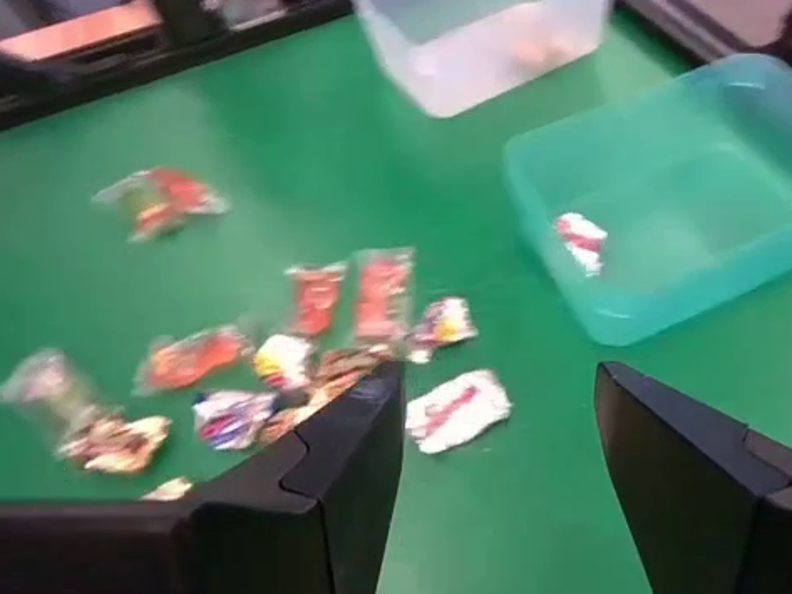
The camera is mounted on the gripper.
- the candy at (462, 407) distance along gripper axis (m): 0.15
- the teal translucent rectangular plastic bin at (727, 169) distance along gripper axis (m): 0.28
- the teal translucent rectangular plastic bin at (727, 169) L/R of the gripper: right
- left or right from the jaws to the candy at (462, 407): left
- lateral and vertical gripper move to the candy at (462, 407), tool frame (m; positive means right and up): [-0.01, -0.10]
